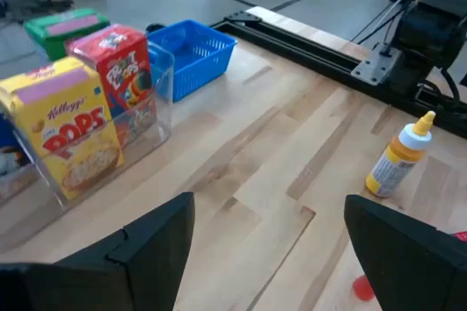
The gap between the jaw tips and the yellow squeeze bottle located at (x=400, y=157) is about 0.251 m.
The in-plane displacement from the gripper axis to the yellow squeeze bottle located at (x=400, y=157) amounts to 0.156 m right and 0.051 m down.
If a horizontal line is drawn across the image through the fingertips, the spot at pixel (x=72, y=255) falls below it.
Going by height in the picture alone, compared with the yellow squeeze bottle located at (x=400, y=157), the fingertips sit lower.
